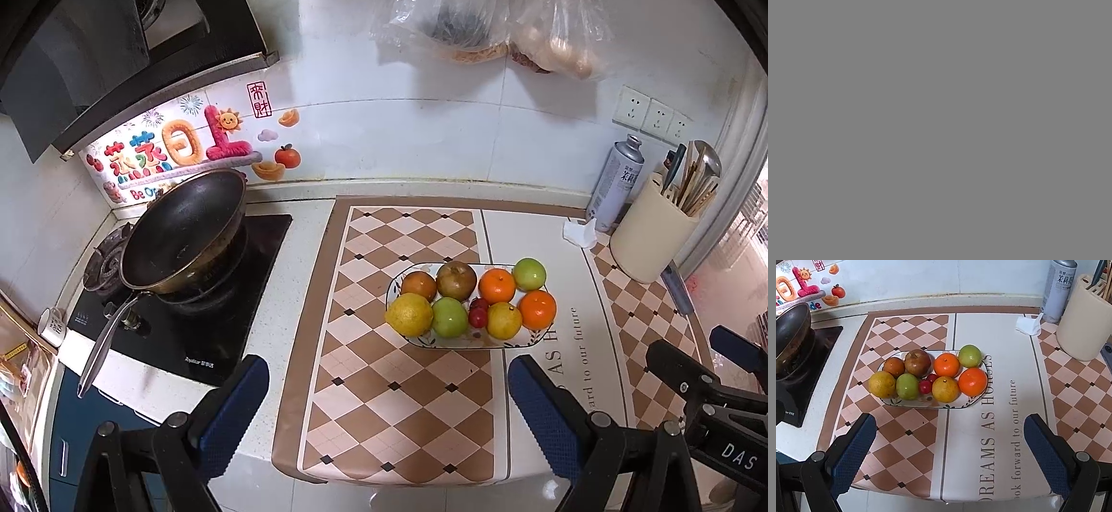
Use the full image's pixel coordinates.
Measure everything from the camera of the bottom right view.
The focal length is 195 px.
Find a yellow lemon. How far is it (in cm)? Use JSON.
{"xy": [882, 384], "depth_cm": 39.9}
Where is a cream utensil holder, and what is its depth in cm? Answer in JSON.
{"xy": [1088, 319], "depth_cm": 37.4}
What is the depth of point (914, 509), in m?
0.88
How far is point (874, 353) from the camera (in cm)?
55.4
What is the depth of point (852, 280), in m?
0.57
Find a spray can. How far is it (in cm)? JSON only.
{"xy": [1059, 286], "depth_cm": 45.3}
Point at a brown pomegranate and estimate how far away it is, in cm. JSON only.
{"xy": [918, 362], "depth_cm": 44.2}
